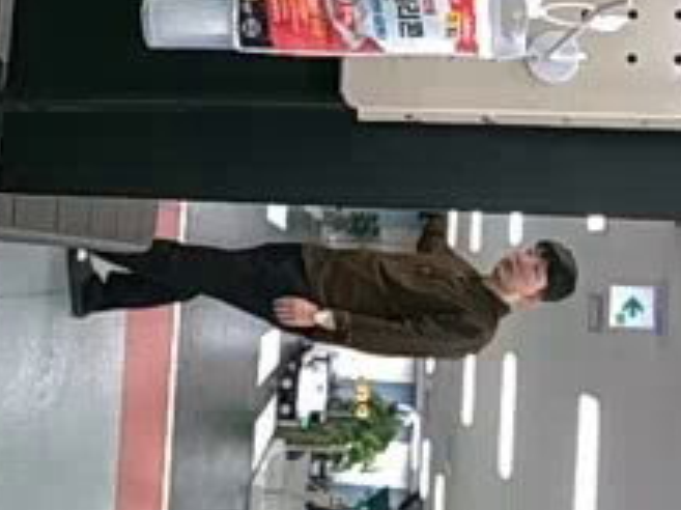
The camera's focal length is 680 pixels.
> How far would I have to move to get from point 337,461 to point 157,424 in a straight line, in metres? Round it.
2.87 metres
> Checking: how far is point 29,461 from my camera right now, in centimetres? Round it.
Roughly 217 centimetres from the viewpoint.
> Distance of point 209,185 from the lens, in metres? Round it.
Roughly 0.48 metres from the viewpoint.
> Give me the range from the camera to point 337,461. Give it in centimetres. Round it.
Roughly 598 centimetres.
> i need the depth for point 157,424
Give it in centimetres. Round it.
Roughly 342 centimetres.
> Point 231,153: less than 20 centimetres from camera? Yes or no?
no
